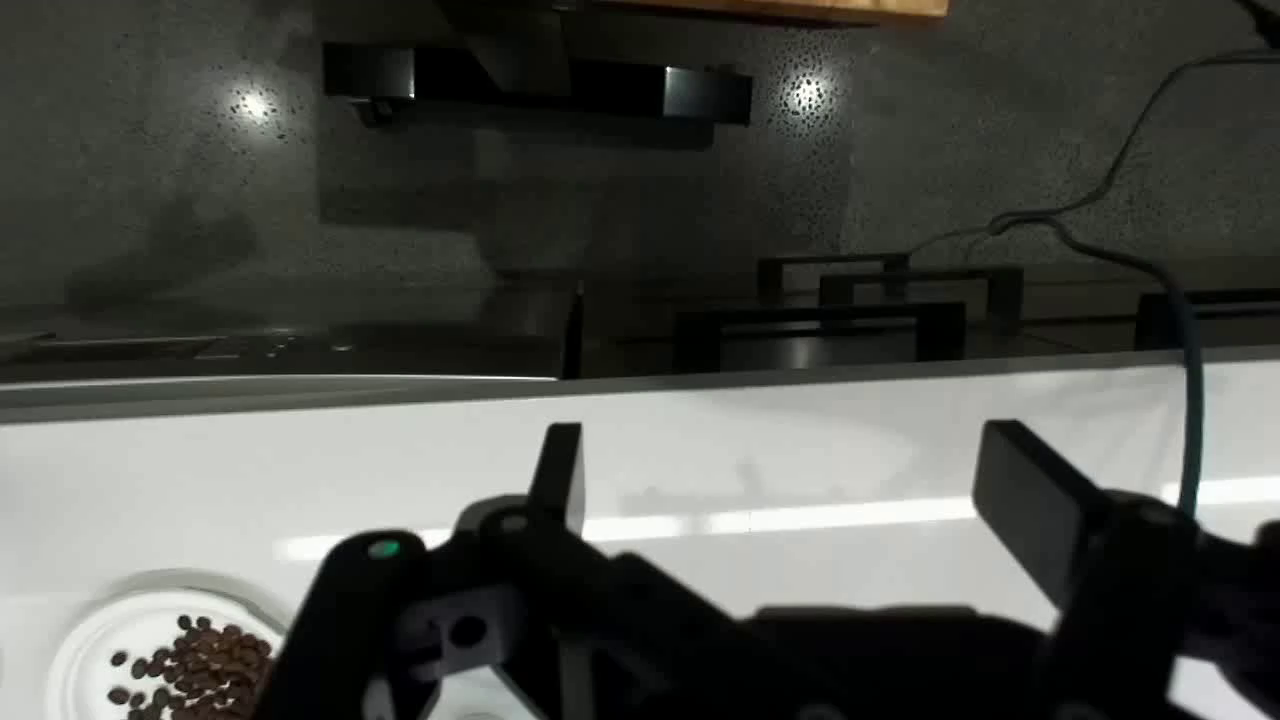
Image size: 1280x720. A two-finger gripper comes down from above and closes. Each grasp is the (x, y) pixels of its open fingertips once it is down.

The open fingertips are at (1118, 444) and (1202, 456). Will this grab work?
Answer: Yes

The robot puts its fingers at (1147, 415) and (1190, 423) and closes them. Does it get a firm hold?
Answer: Yes

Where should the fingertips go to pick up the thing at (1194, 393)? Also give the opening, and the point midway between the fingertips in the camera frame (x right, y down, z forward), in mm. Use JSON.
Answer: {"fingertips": [[1129, 410], [1206, 431]], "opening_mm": 52, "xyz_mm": [309, 33, 434]}

